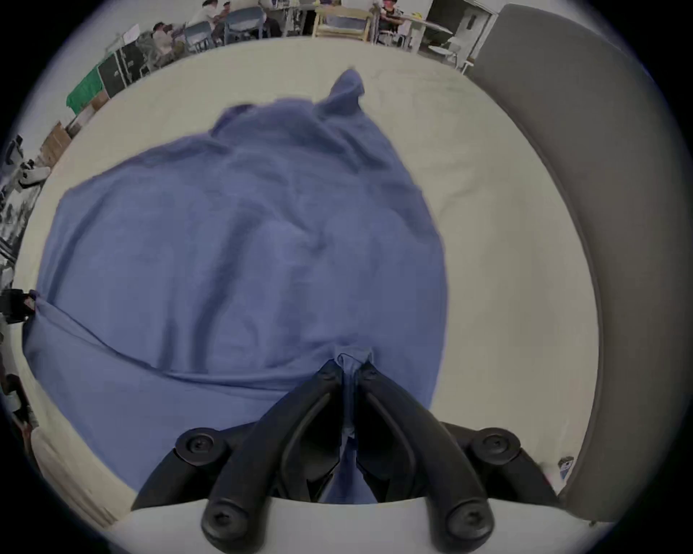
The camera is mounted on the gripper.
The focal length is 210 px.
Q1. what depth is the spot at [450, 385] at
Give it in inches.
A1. 4.8 in

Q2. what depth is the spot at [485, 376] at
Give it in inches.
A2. 4.9 in

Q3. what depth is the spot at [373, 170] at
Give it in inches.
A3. 8.4 in

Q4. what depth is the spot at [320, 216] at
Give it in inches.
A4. 7.7 in

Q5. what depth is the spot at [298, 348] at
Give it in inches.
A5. 6.5 in

